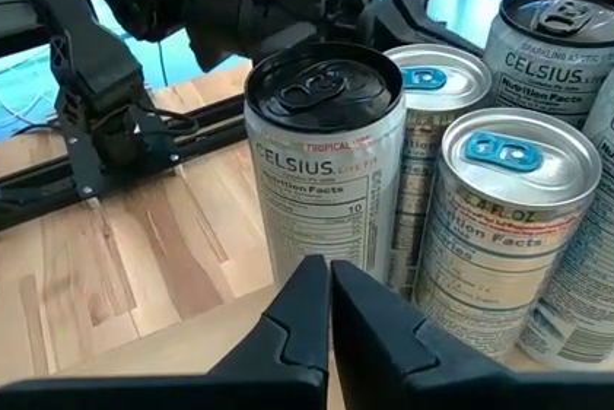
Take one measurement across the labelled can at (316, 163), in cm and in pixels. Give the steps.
Actual size ≈ 5.1 cm
Opposite edges: (255, 164), (399, 162)
Size in the image = √((399 - 255)² + (164 - 162)²) = 144 px
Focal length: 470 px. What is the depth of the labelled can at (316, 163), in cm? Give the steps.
Depth = focal length × actual size / size in the image = 470 × 5.1 / 144 = 16.6 cm
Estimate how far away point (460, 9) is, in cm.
269.5
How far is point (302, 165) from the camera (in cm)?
15.7
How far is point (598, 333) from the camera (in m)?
0.20
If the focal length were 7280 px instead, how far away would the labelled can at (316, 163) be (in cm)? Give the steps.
Depth = focal length × actual size / size in the image = 7280 × 5.1 / 144 = 257.8 cm
